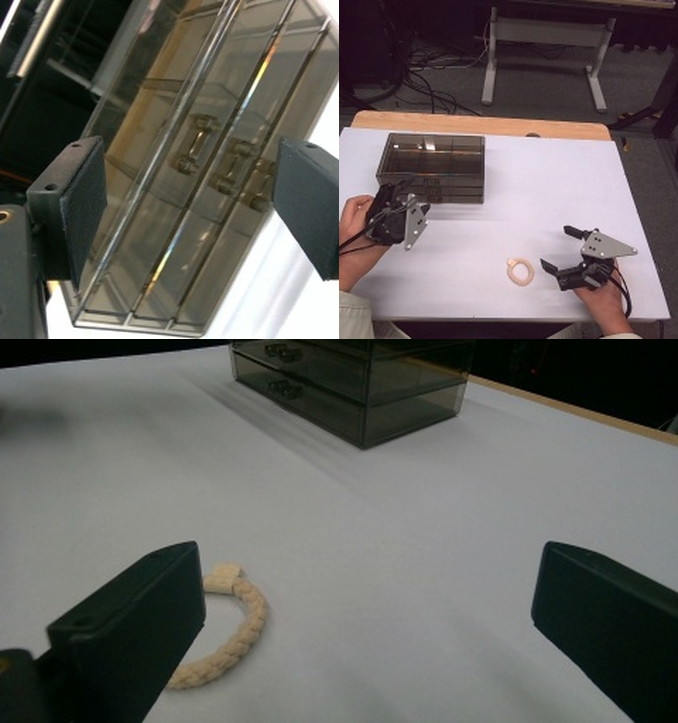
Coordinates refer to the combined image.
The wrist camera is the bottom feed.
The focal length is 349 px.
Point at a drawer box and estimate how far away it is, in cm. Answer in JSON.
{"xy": [360, 386], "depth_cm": 26.1}
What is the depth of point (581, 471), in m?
0.273
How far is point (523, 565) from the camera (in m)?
0.187
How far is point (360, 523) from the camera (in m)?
0.212
